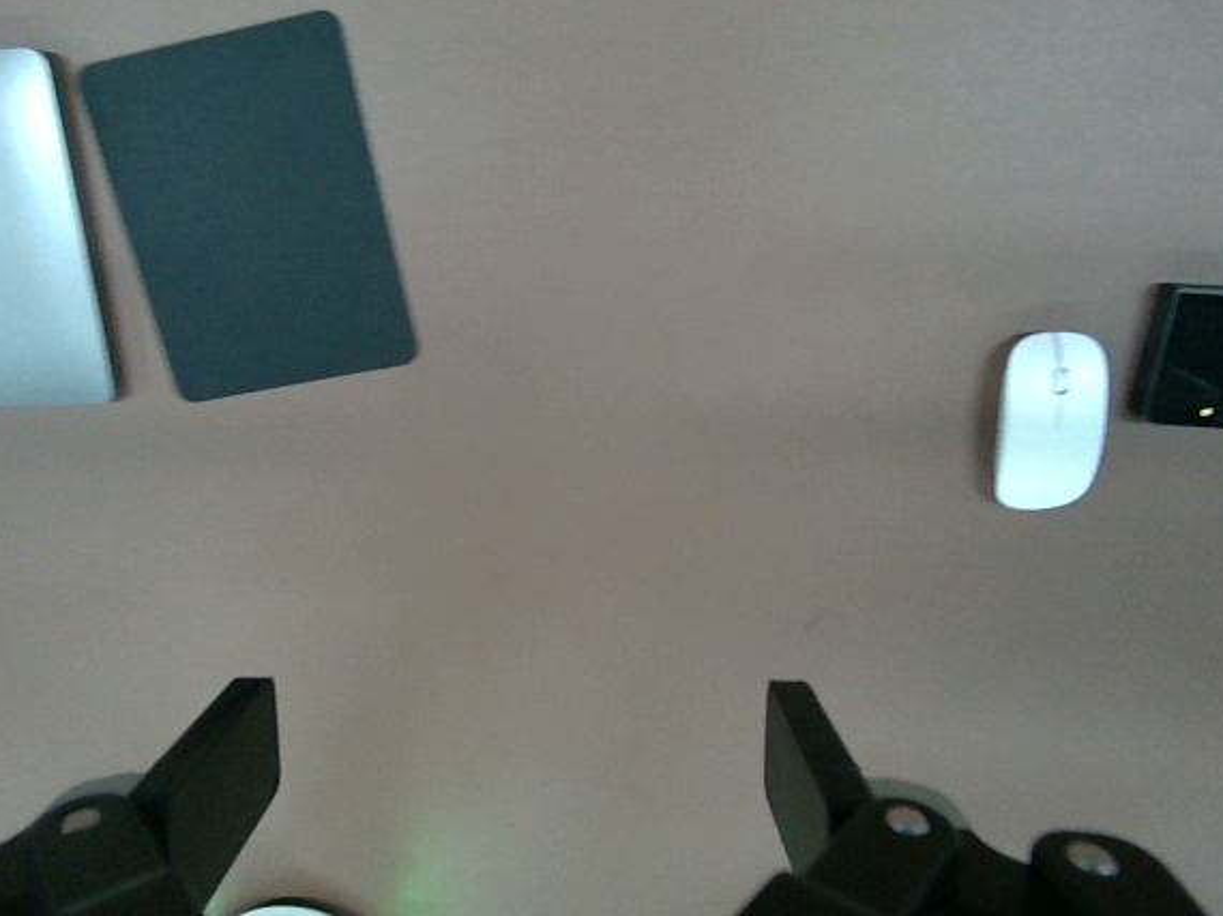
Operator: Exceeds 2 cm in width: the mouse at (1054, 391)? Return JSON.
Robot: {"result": true}
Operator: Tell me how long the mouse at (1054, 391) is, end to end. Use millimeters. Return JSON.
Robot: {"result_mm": 112}
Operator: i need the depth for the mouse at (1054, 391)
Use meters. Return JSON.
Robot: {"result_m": 0.481}
